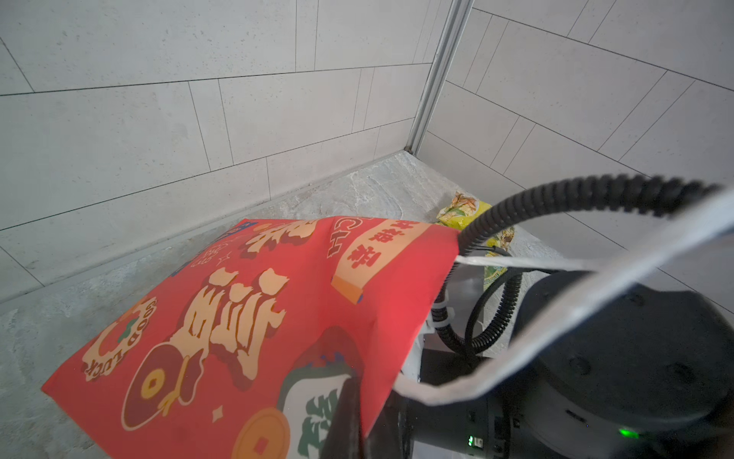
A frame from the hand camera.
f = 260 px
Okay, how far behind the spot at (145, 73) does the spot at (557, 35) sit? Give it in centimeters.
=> 21.4cm
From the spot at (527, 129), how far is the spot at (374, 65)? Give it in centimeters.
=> 39.0cm
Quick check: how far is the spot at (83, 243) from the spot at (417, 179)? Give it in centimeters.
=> 62.2cm
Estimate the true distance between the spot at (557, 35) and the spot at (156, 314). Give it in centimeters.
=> 76.1cm
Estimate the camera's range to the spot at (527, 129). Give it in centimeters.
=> 60.8cm
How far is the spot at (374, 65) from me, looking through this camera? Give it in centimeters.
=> 52.5cm
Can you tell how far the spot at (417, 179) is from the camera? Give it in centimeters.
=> 65.1cm
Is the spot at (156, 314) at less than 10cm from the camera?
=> Nope
